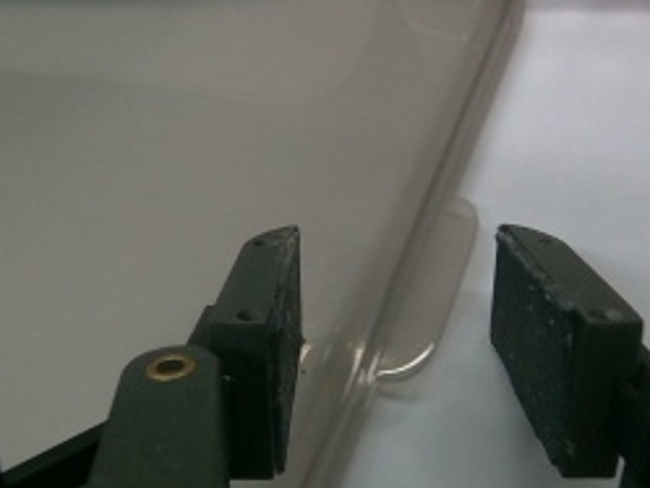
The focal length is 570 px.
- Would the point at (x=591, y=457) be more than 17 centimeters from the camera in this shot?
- no
